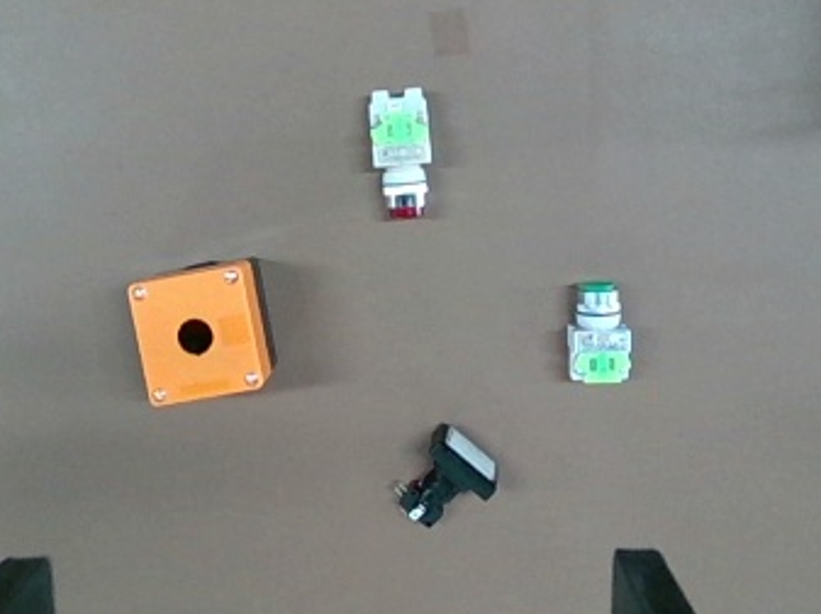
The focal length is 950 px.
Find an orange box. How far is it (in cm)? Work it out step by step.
Position in the image: (200, 317)
Edge pixels: (190, 269), (214, 396)
Apparent span = sqrt((214 - 190)**2 + (396 - 269)**2) = 129 px
True span ~ 7.9 cm
Distance from the camera = focal length * true span / apparent span = 950 * 7.9 / 129 = 58.2 cm
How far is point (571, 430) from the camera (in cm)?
63.9
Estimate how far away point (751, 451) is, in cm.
63.8
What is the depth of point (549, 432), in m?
0.640
